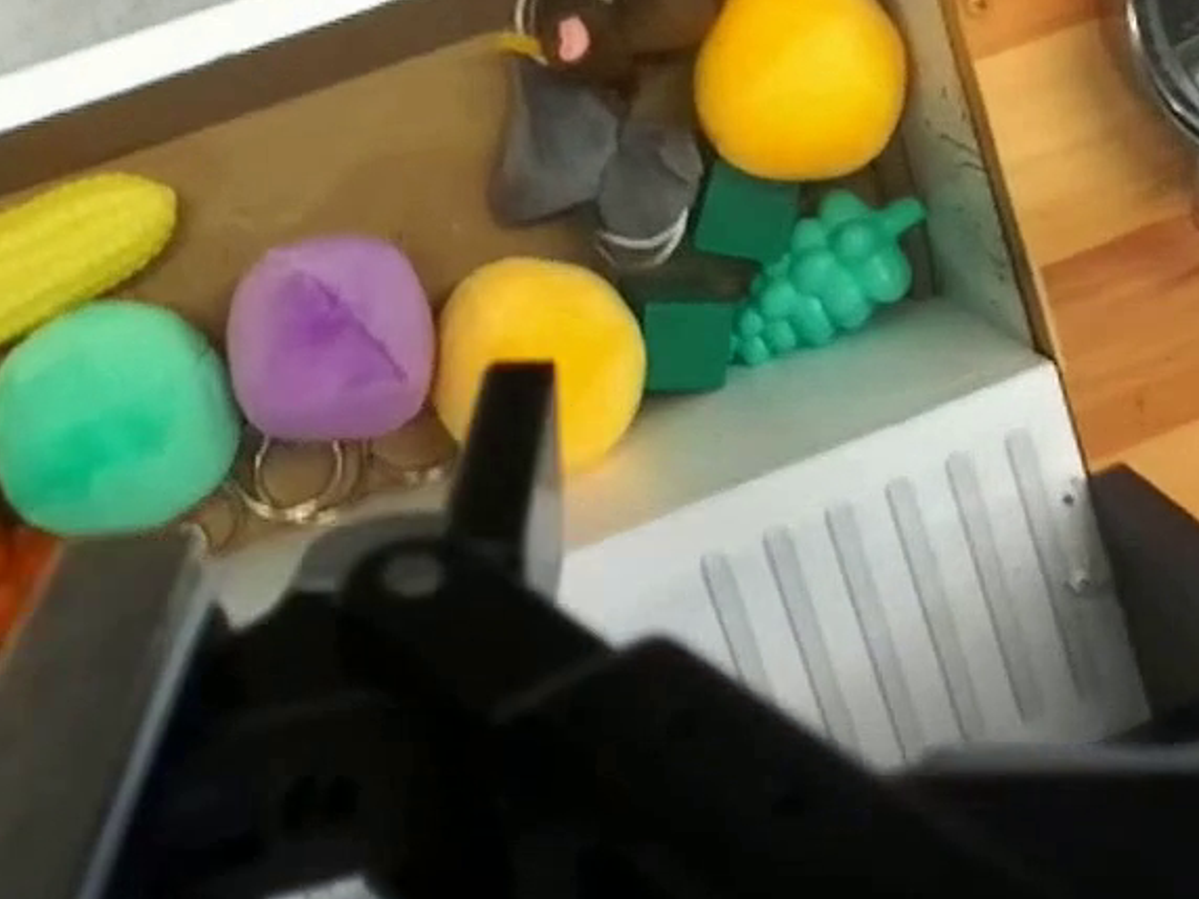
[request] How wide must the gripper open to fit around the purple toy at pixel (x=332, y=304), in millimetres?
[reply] It measures about 57mm.
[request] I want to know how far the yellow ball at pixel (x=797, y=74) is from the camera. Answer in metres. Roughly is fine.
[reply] Looks like 0.43m.
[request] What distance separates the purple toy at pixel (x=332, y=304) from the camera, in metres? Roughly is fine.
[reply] Depth: 0.43m.
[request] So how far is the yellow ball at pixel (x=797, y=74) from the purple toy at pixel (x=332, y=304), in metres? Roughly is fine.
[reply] 0.15m or so.
